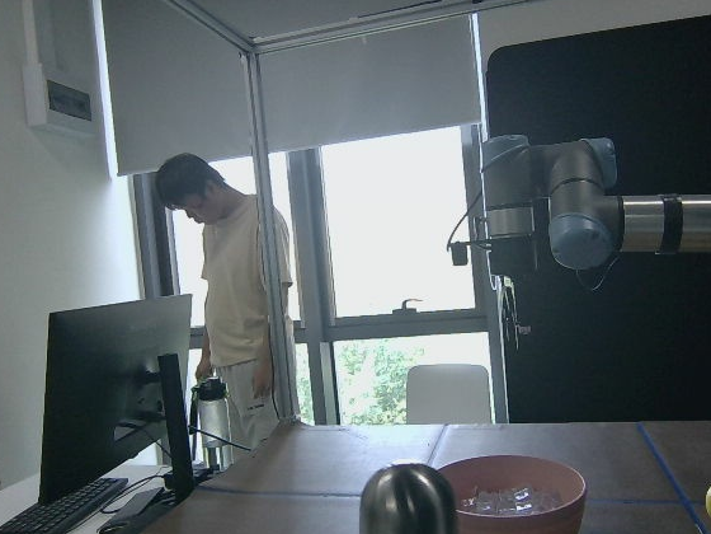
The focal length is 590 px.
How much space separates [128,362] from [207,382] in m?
0.292

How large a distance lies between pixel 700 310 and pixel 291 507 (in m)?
1.687

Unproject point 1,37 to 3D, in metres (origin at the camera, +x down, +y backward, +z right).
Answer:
(-0.885, -2.317, -1.364)

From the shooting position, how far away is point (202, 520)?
0.938 metres

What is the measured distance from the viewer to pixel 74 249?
258.7 cm

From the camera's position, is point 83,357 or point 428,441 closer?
point 83,357

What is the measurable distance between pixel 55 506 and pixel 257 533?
677mm

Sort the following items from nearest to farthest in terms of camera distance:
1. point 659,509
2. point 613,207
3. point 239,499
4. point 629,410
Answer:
1. point 613,207
2. point 659,509
3. point 239,499
4. point 629,410

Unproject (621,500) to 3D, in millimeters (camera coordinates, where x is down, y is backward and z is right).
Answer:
(346, -861, 395)

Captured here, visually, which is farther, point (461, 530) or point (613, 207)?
point (613, 207)

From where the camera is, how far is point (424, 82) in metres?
2.505

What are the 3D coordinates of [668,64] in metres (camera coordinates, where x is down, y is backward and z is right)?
(-0.728, -2.104, 1.125)

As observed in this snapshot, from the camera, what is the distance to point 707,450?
1021 millimetres

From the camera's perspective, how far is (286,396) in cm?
148.0

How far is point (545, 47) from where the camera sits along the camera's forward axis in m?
2.227

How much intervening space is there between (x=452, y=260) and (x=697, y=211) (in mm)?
342

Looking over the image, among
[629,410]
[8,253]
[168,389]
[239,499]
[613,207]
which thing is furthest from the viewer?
[8,253]

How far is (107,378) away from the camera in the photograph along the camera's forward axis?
3.643ft

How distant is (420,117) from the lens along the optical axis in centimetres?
251.2

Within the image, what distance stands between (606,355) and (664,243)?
1462 mm

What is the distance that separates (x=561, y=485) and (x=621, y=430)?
1.629 feet

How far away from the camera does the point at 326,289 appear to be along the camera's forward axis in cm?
293.8

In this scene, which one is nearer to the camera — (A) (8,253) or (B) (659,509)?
(B) (659,509)
